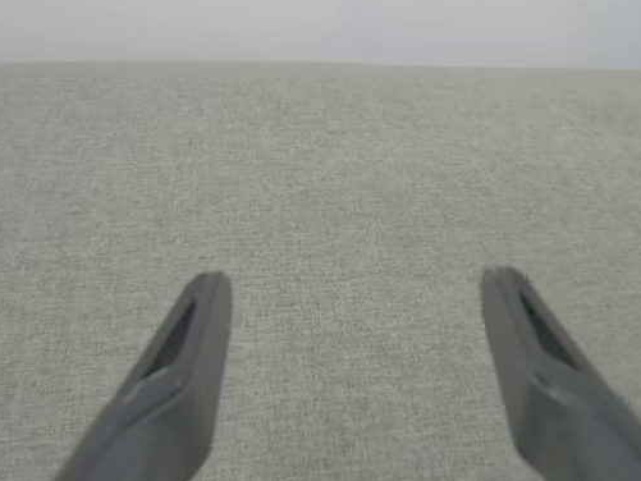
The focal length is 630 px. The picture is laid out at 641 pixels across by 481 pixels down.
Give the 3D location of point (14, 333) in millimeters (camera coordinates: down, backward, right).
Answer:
(32, -231, -107)

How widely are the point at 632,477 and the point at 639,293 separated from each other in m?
0.208

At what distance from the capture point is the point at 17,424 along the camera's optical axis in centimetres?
20.5

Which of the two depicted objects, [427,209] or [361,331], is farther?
[427,209]

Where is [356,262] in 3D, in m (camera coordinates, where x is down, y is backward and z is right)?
(0.008, -0.258, 0.015)

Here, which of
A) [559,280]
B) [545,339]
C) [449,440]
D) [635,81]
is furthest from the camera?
[635,81]

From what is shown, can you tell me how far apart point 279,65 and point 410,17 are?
0.723 feet

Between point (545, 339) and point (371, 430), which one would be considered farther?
point (371, 430)

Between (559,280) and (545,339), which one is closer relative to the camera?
(545,339)

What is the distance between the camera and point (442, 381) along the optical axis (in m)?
0.218

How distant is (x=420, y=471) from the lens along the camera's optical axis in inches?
7.70

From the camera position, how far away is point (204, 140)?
330 mm

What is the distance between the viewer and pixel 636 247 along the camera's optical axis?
0.890ft

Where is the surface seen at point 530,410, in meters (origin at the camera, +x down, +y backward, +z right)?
(0.021, -0.080, 0.027)

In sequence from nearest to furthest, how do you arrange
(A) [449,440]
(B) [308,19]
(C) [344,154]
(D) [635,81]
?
(A) [449,440]
(C) [344,154]
(D) [635,81]
(B) [308,19]

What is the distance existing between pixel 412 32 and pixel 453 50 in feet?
0.160

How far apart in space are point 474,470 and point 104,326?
5.32 inches

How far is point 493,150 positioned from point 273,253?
14.1cm

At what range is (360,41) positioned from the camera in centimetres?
58.5

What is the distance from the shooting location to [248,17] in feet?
1.823

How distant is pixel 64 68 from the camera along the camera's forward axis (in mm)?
405

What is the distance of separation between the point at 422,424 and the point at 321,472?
3.6cm

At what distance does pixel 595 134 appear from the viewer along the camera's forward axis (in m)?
0.349
